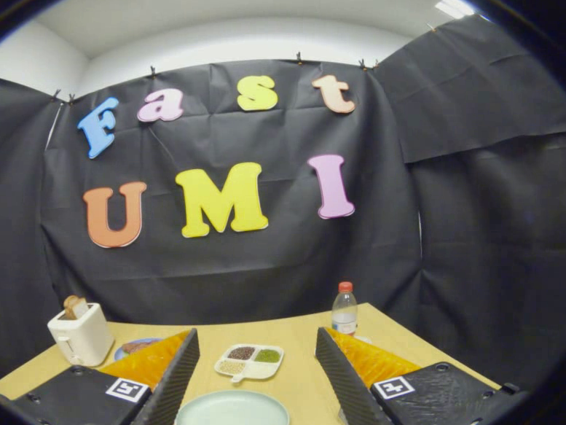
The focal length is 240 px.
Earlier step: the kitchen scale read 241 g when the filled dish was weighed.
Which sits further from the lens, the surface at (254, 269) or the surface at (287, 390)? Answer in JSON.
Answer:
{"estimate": "surface at (254, 269)"}
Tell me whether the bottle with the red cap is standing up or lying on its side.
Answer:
The bottle is standing upright.
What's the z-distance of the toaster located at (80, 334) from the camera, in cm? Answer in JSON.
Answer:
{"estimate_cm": 32.4}
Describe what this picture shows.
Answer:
A gripper with two orange-and-black fingers faces a light wooden table holding a white toaster, a divided dish, a pale plate and a bottle, with colourful letters on a black curtain behind.
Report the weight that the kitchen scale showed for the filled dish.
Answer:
241 g
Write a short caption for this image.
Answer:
A gripper's view of a tabletop set with food and dishes in front of a black curtain.
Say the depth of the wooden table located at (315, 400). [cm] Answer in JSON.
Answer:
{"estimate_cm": 30.6}
